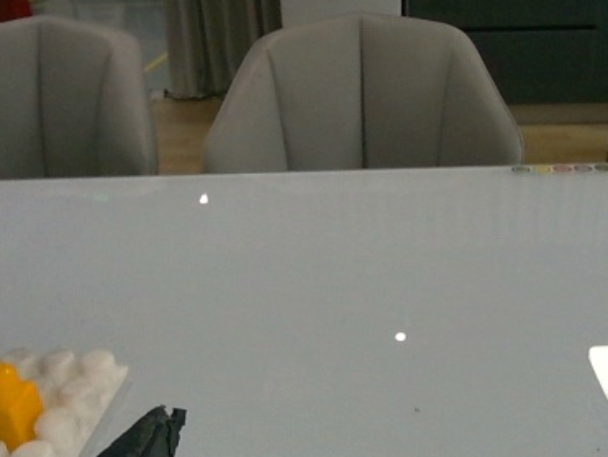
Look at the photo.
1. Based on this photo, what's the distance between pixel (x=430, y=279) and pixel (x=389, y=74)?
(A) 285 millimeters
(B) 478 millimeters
(B) 478 millimeters
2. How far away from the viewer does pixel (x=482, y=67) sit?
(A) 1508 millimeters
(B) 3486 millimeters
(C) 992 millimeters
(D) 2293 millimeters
(C) 992 millimeters
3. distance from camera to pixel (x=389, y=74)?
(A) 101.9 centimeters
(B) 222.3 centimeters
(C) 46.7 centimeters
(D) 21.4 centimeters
(A) 101.9 centimeters
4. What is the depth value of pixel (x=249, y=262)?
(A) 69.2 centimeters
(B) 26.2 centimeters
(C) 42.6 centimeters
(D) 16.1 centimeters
(A) 69.2 centimeters
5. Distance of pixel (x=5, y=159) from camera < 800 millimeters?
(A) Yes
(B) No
(B) No
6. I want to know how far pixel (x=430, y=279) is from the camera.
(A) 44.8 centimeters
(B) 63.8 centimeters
(B) 63.8 centimeters
